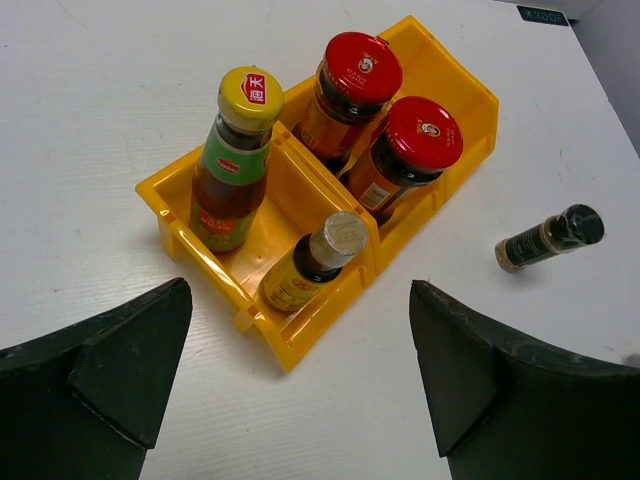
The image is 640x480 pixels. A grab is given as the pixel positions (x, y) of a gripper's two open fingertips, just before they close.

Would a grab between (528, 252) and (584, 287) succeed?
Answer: No

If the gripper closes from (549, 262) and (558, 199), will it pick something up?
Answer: Yes

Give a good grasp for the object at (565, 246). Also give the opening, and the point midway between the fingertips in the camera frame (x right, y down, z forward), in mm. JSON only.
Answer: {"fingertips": [[545, 206], [576, 262]], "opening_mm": 62, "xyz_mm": [250, -10, 392]}

